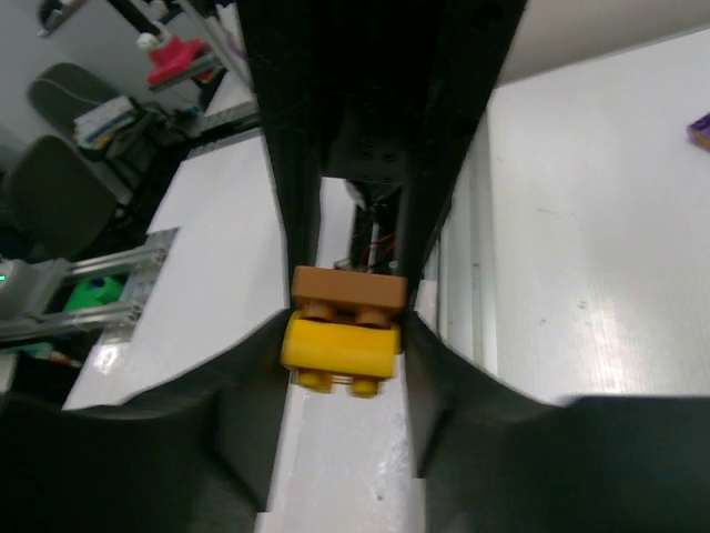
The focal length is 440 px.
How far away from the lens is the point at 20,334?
0.826 metres

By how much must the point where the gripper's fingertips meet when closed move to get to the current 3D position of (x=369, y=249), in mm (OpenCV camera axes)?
(13, -38, 439)

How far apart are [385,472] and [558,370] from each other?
190mm

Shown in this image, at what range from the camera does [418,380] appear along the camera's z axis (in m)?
0.087

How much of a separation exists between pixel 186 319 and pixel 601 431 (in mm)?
709

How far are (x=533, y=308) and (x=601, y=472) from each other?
450 millimetres

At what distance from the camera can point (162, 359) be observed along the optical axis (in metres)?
0.645

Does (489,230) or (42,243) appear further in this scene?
(42,243)

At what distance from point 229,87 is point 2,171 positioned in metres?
2.122

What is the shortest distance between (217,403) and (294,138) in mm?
91

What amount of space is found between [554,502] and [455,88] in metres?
0.120

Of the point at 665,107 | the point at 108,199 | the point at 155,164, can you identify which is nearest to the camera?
the point at 665,107

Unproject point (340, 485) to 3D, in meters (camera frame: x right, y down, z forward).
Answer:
(-0.024, 0.218, 0.425)

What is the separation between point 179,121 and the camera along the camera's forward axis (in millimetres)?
2774

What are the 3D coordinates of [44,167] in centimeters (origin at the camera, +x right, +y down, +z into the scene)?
(-131.0, -39.4, 176.3)

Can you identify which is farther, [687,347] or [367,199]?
[367,199]

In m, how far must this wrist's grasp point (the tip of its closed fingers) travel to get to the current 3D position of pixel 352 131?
0.076

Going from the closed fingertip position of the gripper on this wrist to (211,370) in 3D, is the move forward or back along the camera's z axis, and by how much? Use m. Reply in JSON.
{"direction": "back", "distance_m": 0.058}

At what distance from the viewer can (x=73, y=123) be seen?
2515 millimetres

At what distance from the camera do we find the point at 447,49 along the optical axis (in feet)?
0.402

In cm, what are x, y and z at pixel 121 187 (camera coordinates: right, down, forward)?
(-151.9, -47.6, 269.7)

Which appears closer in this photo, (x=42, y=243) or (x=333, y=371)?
(x=333, y=371)

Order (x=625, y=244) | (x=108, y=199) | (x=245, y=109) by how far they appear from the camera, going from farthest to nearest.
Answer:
(x=108, y=199), (x=245, y=109), (x=625, y=244)

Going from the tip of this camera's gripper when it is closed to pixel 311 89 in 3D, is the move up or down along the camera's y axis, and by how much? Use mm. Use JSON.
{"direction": "up", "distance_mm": 73}

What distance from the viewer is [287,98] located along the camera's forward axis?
13.3cm

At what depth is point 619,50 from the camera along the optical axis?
0.639 meters

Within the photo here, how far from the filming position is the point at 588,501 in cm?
3.0
